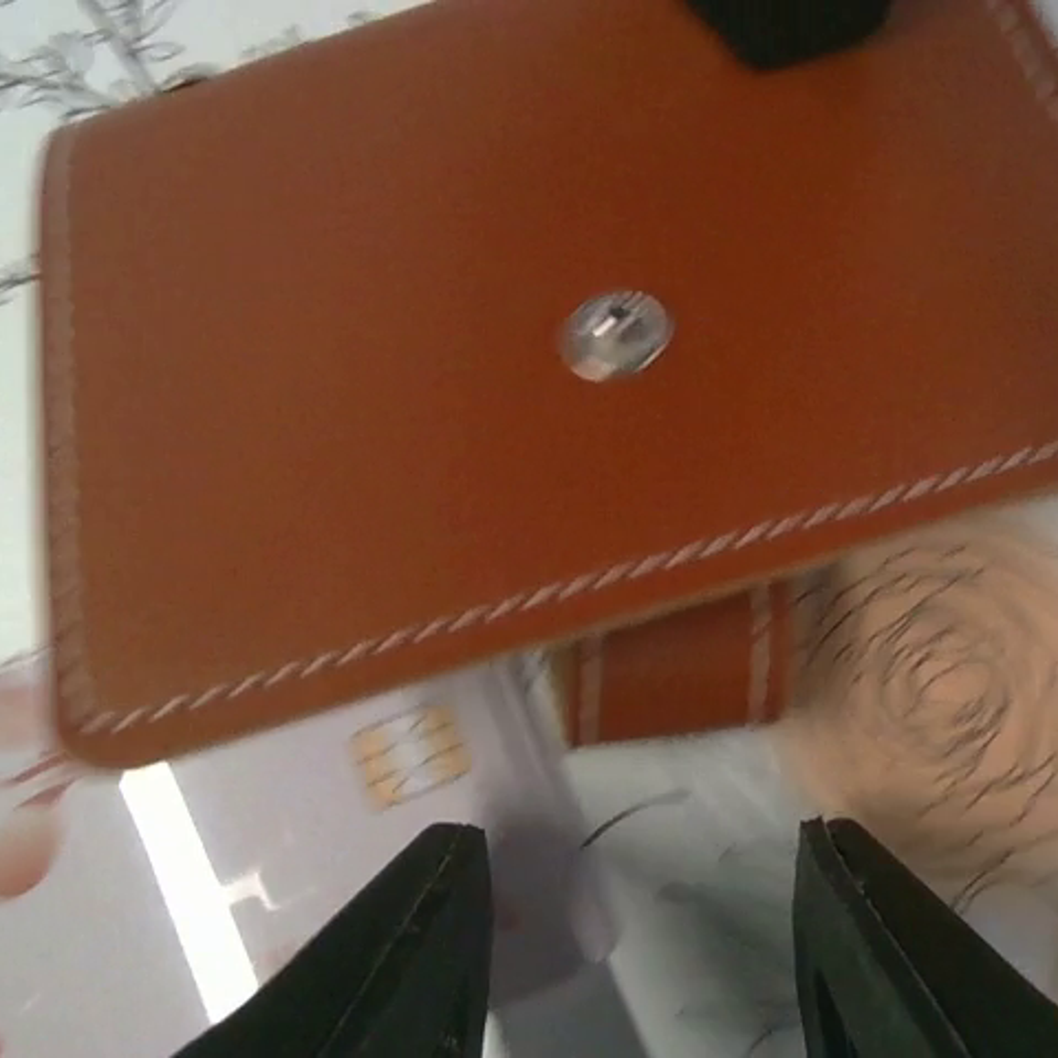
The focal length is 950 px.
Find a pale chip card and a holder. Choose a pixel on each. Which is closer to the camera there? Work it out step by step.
Pale chip card: at (413, 772), depth: about 10.4 cm
Holder: at (578, 375), depth: about 8.3 cm
Comparison: 8.3 < 10.4
Closer to the camera: holder
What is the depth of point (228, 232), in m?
0.093
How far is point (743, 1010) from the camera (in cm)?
9.6
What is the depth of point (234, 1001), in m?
0.101
